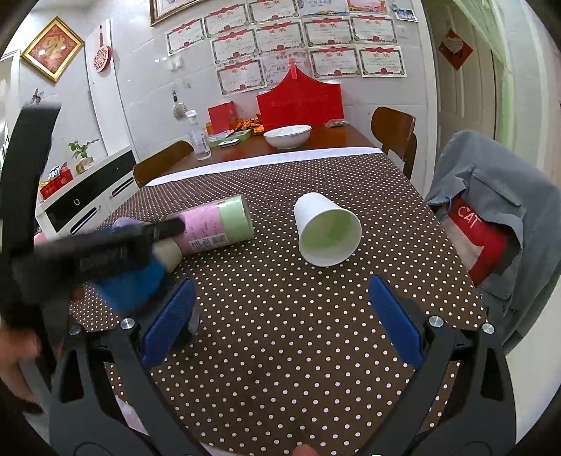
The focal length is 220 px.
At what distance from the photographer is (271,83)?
3.460ft

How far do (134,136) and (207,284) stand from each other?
161.3cm

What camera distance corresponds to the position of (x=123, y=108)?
115.7 cm

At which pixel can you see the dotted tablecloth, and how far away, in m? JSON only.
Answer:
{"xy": [281, 316], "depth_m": 0.204}

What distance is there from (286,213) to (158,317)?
0.302 metres

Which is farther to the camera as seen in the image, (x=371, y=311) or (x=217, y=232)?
(x=217, y=232)

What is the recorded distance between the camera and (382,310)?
0.302ft

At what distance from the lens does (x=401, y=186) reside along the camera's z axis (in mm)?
364

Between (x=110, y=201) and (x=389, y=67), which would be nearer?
(x=389, y=67)

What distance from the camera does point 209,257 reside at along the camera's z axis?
30.3cm

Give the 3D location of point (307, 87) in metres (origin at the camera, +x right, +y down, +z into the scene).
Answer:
(0.118, -0.599, 0.873)

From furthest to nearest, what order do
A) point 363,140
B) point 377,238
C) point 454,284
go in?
point 363,140 → point 377,238 → point 454,284

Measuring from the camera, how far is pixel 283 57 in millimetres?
960

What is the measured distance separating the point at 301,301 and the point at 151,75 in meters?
1.596

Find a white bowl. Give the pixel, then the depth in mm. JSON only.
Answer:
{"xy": [288, 136], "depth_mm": 649}

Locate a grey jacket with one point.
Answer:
[491, 210]

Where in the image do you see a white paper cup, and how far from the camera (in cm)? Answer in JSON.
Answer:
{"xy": [324, 230], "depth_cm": 25.8}

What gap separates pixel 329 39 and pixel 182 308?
1.311 meters

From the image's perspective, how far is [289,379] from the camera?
14.4 centimetres

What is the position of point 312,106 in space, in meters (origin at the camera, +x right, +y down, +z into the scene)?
(0.145, -0.523, 0.924)

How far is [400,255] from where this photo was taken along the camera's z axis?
23.5cm
